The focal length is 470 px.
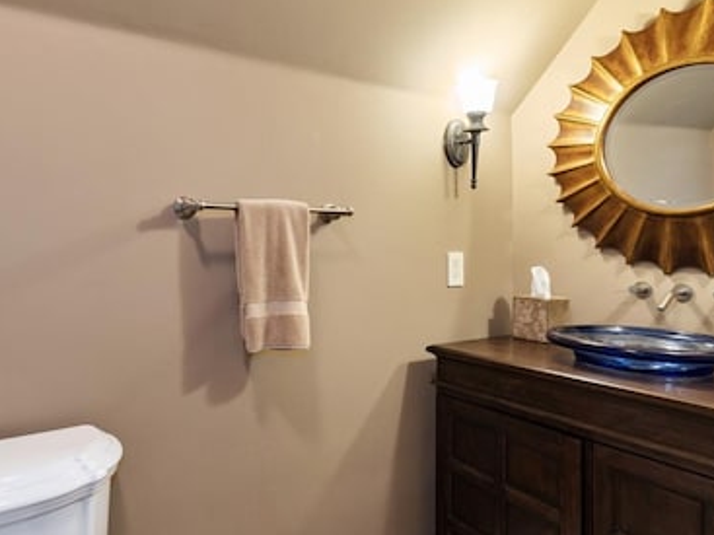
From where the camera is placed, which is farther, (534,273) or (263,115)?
(534,273)

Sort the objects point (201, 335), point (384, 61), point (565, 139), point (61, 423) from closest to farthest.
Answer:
point (61, 423)
point (201, 335)
point (384, 61)
point (565, 139)

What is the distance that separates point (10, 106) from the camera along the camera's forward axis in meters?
0.94

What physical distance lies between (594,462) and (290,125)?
1.20 meters

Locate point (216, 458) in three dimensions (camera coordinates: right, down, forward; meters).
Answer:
(-0.41, 0.54, 1.31)

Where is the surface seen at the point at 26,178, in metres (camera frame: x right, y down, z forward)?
(-0.77, -0.21, 0.97)

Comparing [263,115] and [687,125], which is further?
[687,125]

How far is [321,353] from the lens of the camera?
1.54m

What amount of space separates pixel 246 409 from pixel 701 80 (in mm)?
1656

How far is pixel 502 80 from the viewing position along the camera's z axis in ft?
6.16

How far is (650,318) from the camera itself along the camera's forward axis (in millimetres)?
1758

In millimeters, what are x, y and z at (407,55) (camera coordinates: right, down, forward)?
(147, -703, 1606)

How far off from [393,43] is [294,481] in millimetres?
1415

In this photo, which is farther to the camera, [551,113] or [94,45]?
[551,113]

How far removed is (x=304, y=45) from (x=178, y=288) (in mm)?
814

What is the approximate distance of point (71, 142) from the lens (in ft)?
3.37

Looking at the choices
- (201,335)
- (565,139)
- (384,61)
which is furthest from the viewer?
(565,139)

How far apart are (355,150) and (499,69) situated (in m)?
0.65

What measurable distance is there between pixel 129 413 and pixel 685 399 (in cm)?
127

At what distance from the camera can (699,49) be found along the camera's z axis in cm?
161

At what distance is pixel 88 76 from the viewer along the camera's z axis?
1.05 metres

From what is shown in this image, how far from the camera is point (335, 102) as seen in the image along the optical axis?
5.02 feet

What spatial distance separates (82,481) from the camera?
84 cm
